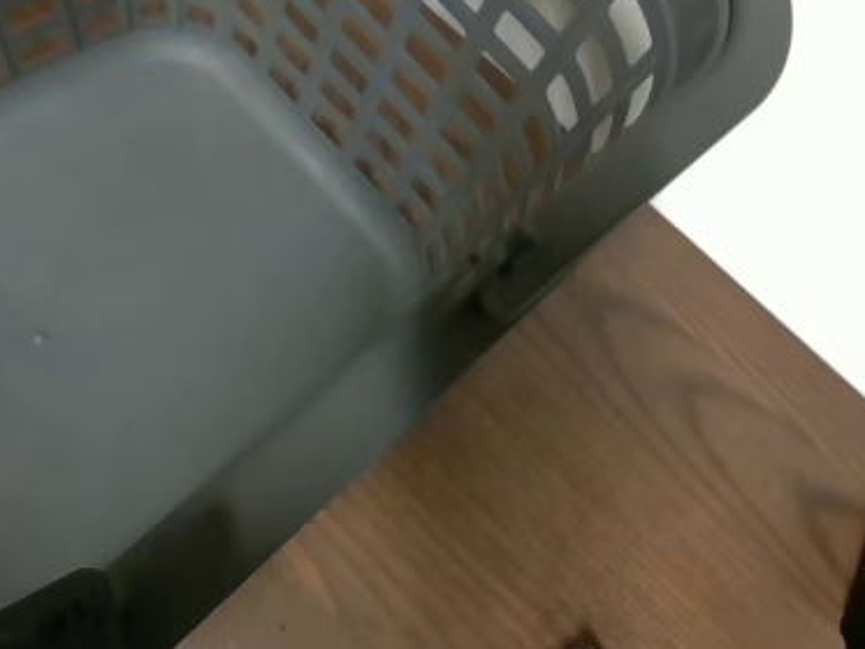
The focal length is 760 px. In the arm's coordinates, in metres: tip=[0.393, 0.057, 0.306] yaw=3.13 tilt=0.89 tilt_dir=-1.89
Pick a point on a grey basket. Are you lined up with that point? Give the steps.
Grey basket: at (263, 147)
Spot straight below the gripper: (245, 638)
Error right in the picture: about -0.025 m, ignoring height (the point only appears right of the landing spot because of the viewpoint)
Error up in the picture: about 0.253 m
Picture right, in the arm's axes = (cos(yaw), sin(yaw)) = (cos(3.13), sin(3.13)) = (-1.000, 0.012)
Picture up, in the arm's axes = (-sin(yaw), cos(yaw)) = (-0.012, -1.000)
Move = error right * picture right + error up * picture up = -0.025 * (-1.000, 0.012) + 0.253 * (-0.012, -1.000) = (0.022, -0.253) m
Target = tip + move = (0.393, 0.057) + (0.022, -0.253) = (0.415, -0.196) m
Length of the move = sqrt(0.022^2 + (-0.253)^2) = 0.254 m
Lined up (within 0.02 m)? 0.254 >= 0.02, so no
